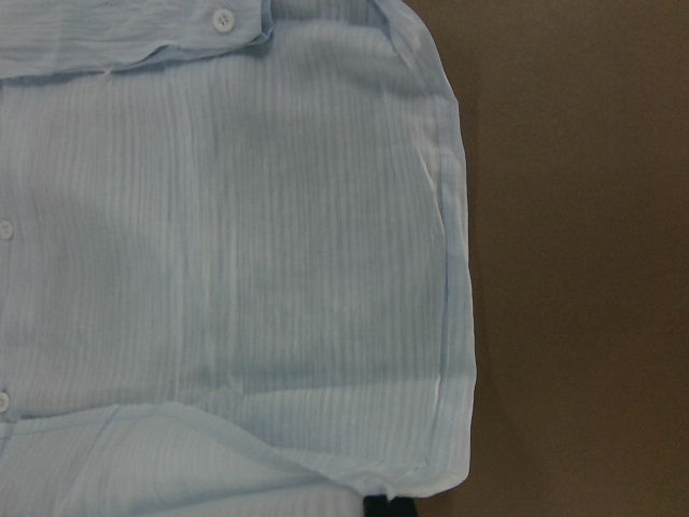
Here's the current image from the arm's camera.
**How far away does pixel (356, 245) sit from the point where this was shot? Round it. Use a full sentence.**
The z-distance from the camera to pixel (356, 245) is 27 cm.

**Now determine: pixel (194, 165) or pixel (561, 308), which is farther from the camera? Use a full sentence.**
Of the two, pixel (194, 165) and pixel (561, 308), the farther is pixel (194, 165).

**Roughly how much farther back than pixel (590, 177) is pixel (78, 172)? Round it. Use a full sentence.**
The depth offset of pixel (78, 172) relative to pixel (590, 177) is 6 cm.

